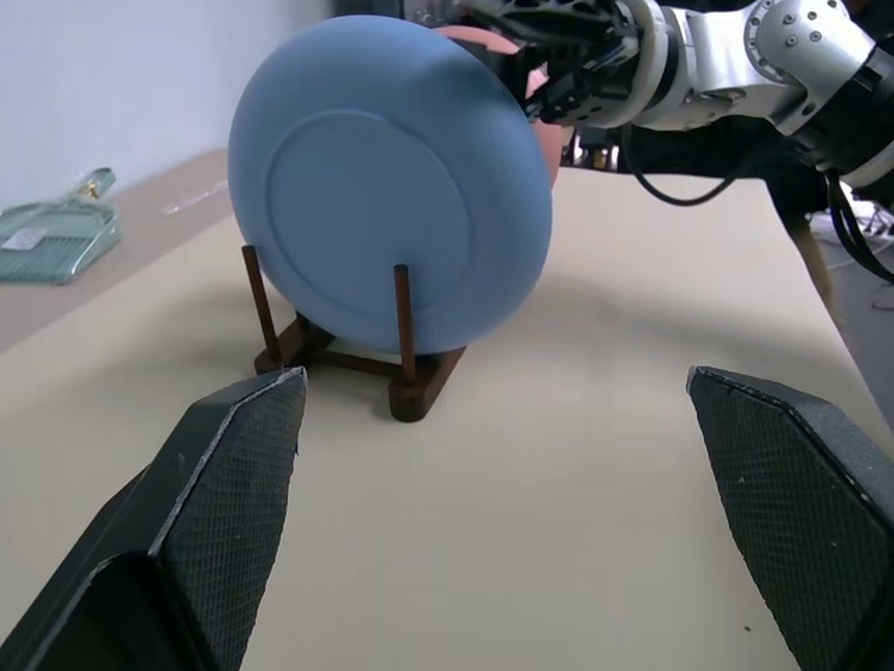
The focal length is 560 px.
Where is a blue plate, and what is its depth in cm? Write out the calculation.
Position in the image: (393, 183)
Opposite edges: (288, 42), (489, 330)
Size in pixels = √((489 - 288)² + (330 - 42)²) = 351 px
True size ≈ 16.5 cm
Depth = focal length × true size / size in pixels = 560 × 16.5 / 351 = 26.3 cm
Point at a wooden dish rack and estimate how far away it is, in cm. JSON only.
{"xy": [407, 366], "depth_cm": 30.1}
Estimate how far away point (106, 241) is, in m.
0.53
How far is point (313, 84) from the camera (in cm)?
23.6
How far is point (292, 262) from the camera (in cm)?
29.3
